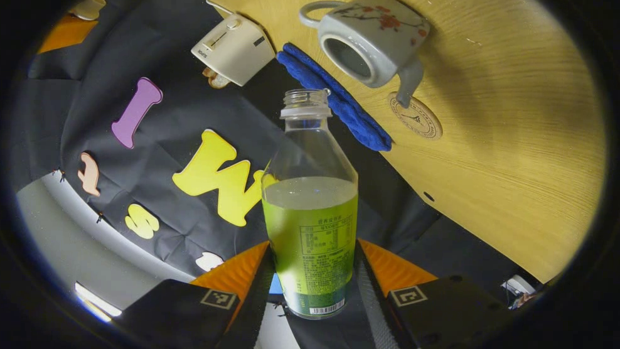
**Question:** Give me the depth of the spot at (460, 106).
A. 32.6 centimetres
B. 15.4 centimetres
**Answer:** B. 15.4 centimetres

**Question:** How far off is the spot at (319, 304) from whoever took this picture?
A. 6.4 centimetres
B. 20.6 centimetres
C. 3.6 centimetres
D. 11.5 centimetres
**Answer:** D. 11.5 centimetres

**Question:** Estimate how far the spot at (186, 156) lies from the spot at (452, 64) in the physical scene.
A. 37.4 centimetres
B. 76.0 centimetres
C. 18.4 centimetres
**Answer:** B. 76.0 centimetres

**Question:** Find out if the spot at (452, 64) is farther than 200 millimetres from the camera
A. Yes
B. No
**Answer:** B. No

